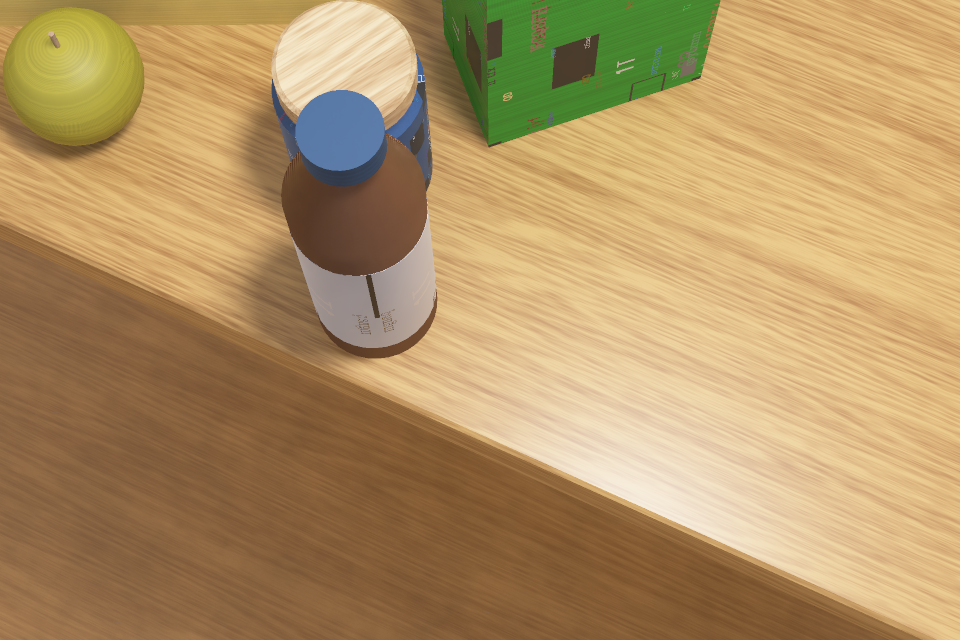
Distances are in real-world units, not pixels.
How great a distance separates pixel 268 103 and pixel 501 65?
13.2cm

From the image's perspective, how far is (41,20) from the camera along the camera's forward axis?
673 millimetres

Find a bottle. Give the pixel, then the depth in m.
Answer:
[360, 227], 0.552 m

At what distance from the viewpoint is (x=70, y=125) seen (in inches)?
26.47

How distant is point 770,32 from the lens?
0.726 metres

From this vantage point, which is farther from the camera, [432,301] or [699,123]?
[699,123]

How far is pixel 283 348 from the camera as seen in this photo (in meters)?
0.679

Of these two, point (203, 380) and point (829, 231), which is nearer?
point (829, 231)

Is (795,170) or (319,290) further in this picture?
(795,170)

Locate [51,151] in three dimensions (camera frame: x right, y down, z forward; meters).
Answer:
(-0.194, -0.076, 0.710)

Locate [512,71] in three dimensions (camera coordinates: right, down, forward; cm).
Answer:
(1.3, -10.3, 64.6)

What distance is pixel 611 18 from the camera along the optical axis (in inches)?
24.94

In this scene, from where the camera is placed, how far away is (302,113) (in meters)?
0.526

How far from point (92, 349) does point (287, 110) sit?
0.993m

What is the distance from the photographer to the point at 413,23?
0.729 metres

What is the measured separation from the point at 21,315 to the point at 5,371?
0.194 feet

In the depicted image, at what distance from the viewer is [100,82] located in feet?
2.189

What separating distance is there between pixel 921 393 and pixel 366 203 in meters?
0.269
